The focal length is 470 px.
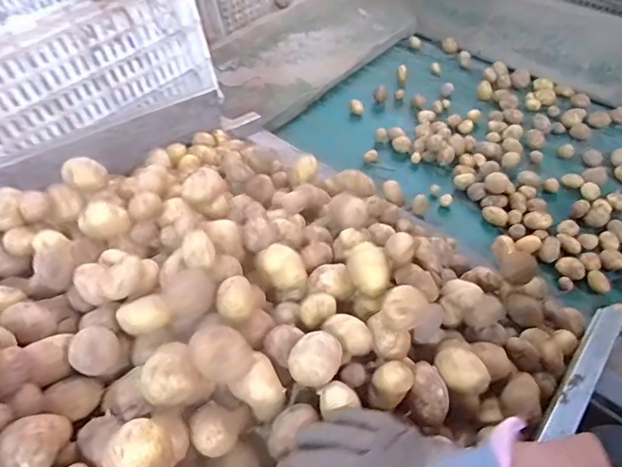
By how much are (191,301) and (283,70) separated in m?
1.014

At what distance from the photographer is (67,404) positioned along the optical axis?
0.448 m

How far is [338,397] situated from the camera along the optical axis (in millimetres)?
410

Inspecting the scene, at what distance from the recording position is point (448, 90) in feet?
4.035

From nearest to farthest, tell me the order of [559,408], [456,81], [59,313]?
[559,408] → [59,313] → [456,81]

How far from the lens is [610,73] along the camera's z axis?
121.7 cm

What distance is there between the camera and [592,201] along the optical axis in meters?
0.958

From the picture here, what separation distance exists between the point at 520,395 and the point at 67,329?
0.482 m

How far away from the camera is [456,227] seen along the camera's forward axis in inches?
39.90

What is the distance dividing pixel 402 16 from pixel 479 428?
4.155 ft

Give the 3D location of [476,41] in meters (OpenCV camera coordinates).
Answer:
(0.522, -0.599, 1.381)

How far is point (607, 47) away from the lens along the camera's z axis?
3.906ft

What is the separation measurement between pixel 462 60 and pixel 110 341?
4.033 ft

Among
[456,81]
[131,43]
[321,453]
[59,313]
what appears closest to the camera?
[321,453]

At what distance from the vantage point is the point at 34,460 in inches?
14.33

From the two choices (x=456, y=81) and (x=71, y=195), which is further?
(x=456, y=81)

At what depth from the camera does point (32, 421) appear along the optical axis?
0.376m

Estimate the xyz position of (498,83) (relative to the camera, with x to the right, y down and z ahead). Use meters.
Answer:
(0.523, -0.416, 1.223)

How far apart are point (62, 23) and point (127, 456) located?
596 millimetres

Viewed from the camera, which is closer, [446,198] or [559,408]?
[559,408]

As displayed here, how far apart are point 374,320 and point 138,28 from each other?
0.613 meters

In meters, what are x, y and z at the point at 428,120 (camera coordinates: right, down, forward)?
(0.309, -0.293, 1.165)

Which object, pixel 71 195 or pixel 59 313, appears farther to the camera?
pixel 71 195
